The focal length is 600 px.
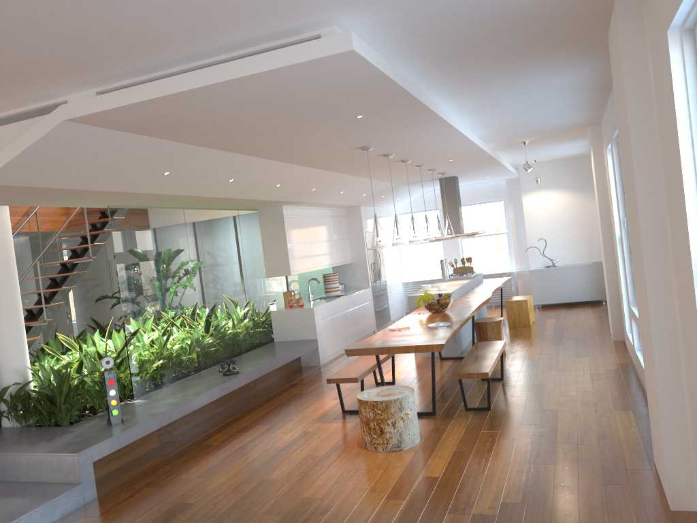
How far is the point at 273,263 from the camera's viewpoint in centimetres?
850

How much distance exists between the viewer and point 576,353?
7.15 meters

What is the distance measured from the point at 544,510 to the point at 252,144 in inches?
135

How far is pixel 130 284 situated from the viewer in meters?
5.97

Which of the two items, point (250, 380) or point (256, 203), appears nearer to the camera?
point (250, 380)

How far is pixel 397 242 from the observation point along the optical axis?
6460 mm

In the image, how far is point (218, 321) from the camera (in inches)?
289

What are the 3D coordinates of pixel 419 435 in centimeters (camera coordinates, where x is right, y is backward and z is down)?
(56, -479, 138)

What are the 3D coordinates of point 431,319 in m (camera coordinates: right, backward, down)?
(0.90, -6.53, 0.62)

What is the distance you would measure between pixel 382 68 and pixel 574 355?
502cm

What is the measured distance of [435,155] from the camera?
7.09 meters

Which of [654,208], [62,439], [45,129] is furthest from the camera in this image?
[62,439]

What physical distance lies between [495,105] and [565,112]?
122 cm

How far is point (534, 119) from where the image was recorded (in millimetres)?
6508

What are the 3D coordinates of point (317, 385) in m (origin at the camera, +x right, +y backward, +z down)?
(-0.37, -7.15, 1.47)

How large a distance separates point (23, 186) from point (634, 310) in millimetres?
5318

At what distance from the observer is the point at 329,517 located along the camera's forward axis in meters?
3.63

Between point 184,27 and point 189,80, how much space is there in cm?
40

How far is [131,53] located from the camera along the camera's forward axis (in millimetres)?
3063

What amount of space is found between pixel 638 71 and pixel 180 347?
519cm

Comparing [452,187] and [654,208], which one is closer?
[654,208]

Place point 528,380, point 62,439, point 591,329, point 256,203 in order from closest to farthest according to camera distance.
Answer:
1. point 62,439
2. point 528,380
3. point 256,203
4. point 591,329
